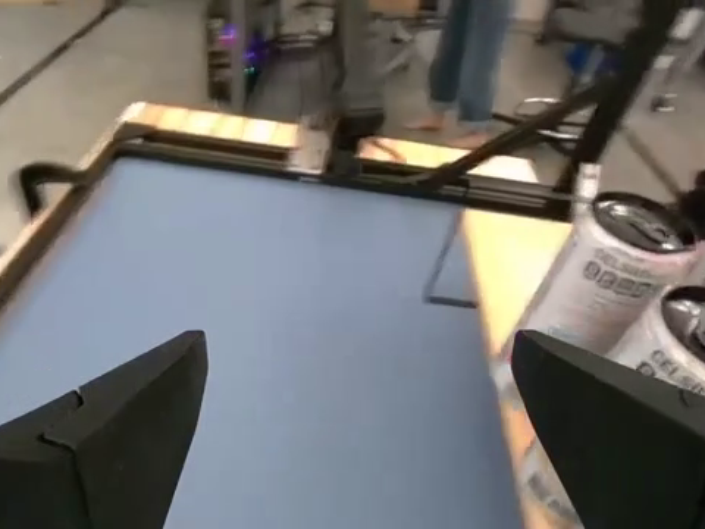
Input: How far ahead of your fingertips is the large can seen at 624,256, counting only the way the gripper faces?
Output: 14.0cm.
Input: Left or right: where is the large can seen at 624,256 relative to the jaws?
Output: Right.
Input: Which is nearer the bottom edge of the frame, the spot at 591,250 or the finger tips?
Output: The finger tips.
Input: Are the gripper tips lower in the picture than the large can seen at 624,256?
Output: Yes.
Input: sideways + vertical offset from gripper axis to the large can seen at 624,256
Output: Right by 15.1cm, down by 2.3cm.
